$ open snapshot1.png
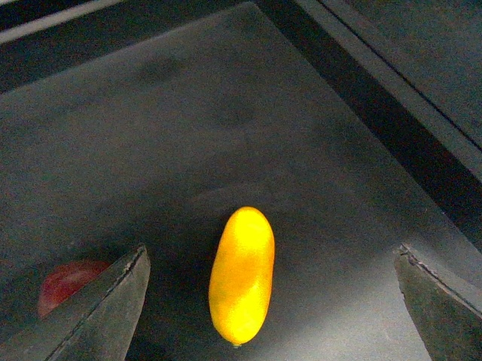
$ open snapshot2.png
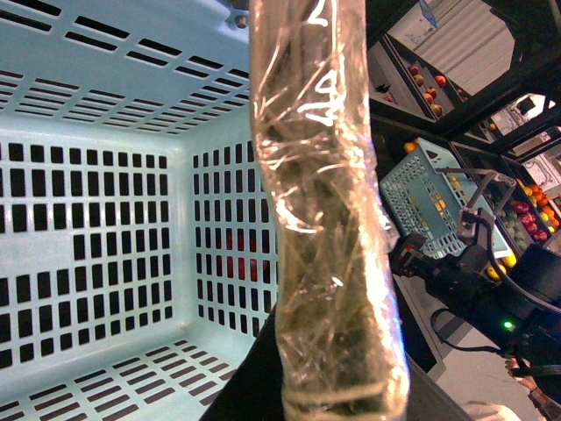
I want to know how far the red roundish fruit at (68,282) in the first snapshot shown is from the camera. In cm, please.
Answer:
Around 26 cm.
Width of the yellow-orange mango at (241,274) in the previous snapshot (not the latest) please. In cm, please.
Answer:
It measures about 6 cm.
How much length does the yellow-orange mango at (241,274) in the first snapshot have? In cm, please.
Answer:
around 12 cm
